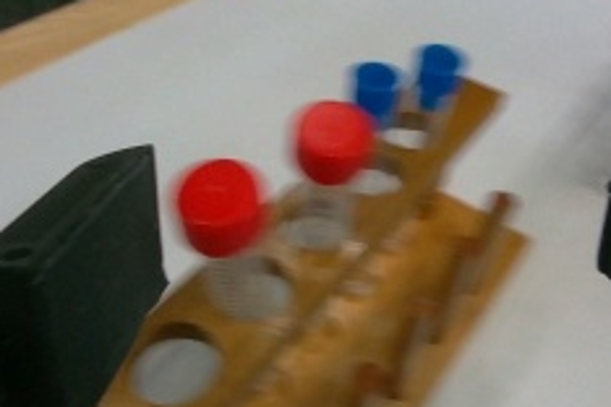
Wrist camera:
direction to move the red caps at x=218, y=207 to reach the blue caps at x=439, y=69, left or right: right
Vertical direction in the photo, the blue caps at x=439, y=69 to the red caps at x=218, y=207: down.
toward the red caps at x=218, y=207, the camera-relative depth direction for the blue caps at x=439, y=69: closer
